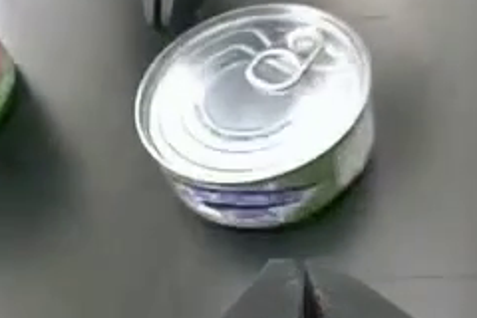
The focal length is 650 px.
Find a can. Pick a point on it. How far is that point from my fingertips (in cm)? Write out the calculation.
Where the fingertips would meet: at (301, 285), depth ≈ 11.0 cm
Can: at (251, 98), depth ≈ 22.0 cm
Forward = object depth - fingertip depth = 22.0 - 11.0 = 11.0 cm
Right of the fingertips ≈ -0.7 cm
Down from the fingertips ≈ -4.4 cm
Total distance = √(forward² + right² + down²) = √(11.0² + (-0.7)² + (-4.4)²) = 11.9 cm
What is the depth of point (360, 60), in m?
0.22
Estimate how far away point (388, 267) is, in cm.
21.6
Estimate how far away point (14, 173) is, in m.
0.28
